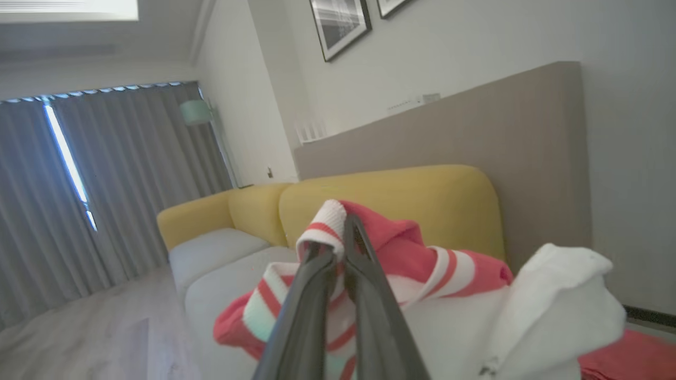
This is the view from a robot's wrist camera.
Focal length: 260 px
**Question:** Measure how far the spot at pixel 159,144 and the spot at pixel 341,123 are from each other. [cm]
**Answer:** 246.7 cm.

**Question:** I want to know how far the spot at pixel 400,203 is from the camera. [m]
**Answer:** 0.791 m.

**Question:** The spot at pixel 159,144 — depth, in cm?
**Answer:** 299.2 cm.

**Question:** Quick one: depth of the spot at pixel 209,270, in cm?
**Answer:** 140.0 cm.

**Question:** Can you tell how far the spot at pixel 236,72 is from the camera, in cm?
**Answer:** 218.0 cm.

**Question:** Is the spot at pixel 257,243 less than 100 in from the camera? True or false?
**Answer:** True.

